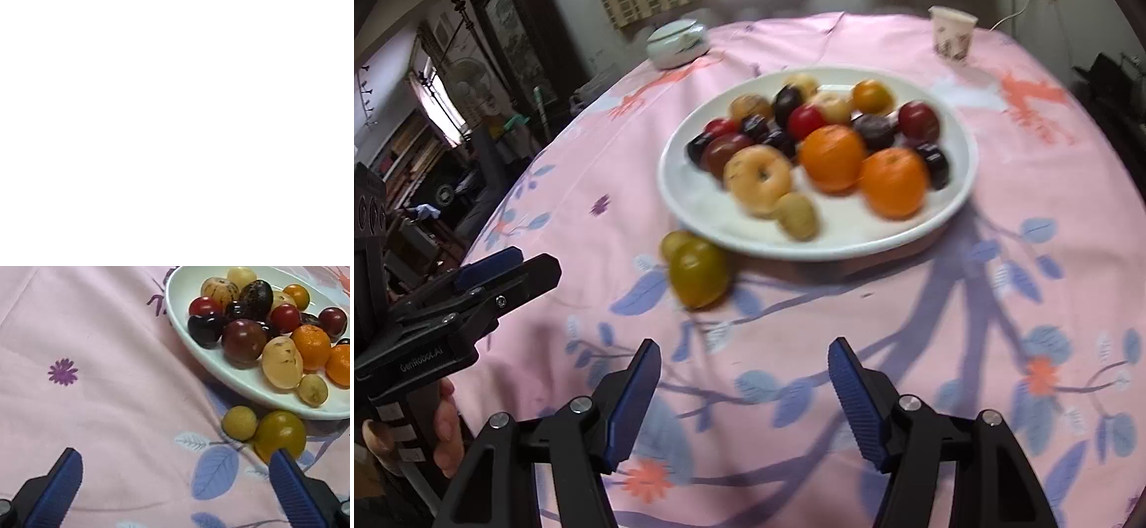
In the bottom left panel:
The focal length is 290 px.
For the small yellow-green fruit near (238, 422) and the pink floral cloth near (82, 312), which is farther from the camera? The pink floral cloth
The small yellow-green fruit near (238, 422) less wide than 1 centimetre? Nope
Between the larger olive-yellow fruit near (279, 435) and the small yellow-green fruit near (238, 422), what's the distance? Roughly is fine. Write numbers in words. Three centimetres
